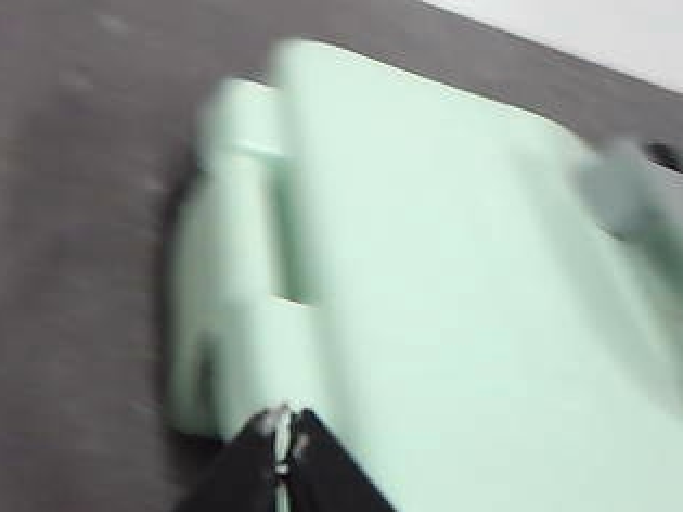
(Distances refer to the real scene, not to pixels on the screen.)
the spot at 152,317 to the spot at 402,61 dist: 13.6 in.
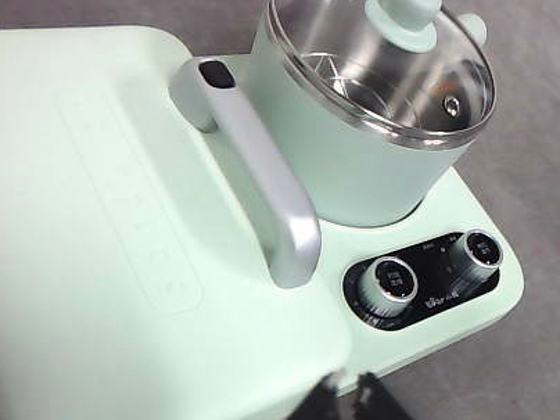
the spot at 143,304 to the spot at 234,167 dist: 3.9 in.
